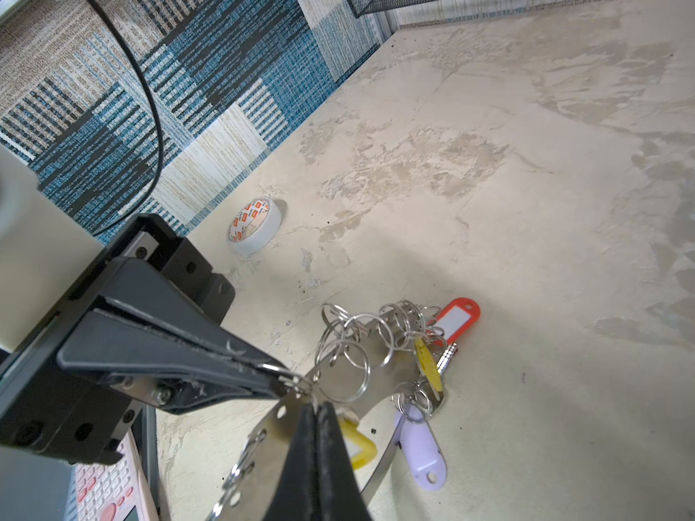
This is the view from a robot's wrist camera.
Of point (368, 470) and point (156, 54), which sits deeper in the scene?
Point (156, 54).
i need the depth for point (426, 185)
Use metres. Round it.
0.34 m.
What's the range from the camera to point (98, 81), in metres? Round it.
0.45 m.
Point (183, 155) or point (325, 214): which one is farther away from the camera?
Point (183, 155).
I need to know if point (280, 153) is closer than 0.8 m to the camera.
Yes.
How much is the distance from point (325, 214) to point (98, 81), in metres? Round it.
0.46 m.
